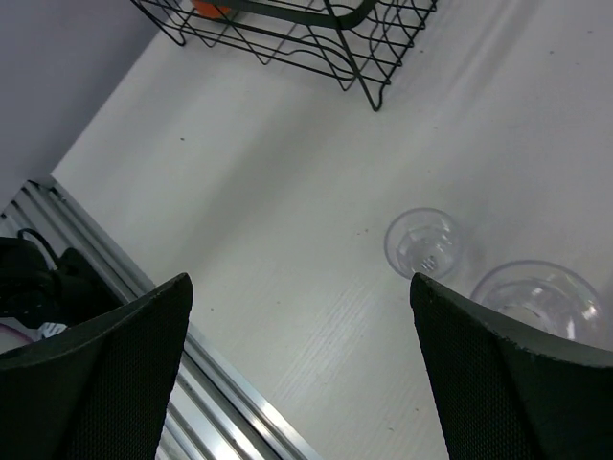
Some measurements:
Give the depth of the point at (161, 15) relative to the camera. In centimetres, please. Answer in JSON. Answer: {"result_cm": 68}
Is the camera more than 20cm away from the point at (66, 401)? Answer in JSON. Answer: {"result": false}
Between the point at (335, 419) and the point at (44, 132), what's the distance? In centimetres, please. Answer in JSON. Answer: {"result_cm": 67}
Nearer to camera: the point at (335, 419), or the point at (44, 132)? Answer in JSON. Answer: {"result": "point at (335, 419)"}
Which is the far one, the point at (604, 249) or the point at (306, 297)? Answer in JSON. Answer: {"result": "point at (306, 297)"}
